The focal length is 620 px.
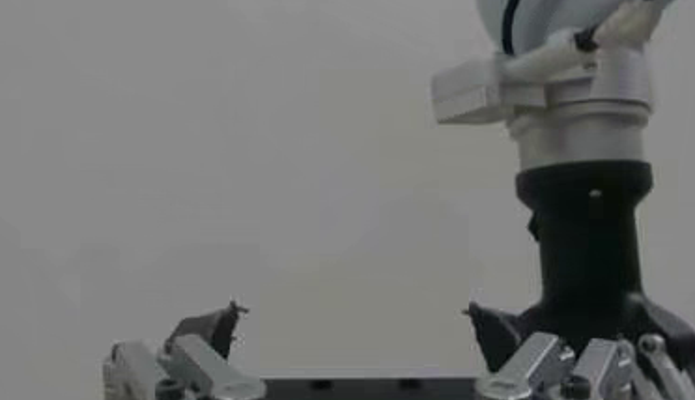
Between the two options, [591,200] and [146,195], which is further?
[146,195]

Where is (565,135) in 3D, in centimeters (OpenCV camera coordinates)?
(10.9, -3.3, 31.1)

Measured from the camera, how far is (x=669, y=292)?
0.653 metres

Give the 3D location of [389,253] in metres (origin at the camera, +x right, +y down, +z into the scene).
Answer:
(0.040, 0.051, 0.597)

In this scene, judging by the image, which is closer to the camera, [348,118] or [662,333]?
[662,333]

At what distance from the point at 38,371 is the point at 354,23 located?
0.436m

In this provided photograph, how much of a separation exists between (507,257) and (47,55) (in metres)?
0.481

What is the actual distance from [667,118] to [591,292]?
1.434 ft

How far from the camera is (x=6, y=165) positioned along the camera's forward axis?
540 millimetres

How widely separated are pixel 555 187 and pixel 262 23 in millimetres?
366

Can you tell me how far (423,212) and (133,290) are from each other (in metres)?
0.283

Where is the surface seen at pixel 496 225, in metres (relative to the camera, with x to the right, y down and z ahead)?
(0.148, 0.025, 0.623)

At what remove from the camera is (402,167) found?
23.77 inches

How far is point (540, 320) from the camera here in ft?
1.063

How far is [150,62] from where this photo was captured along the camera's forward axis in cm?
56.5

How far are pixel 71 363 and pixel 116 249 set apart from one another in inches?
4.30

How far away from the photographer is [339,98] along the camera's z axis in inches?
23.02

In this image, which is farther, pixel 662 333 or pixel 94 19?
pixel 94 19

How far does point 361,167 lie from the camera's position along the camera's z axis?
0.592 metres

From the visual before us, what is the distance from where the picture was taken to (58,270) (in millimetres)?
546

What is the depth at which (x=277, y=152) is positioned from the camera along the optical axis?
1.880 ft
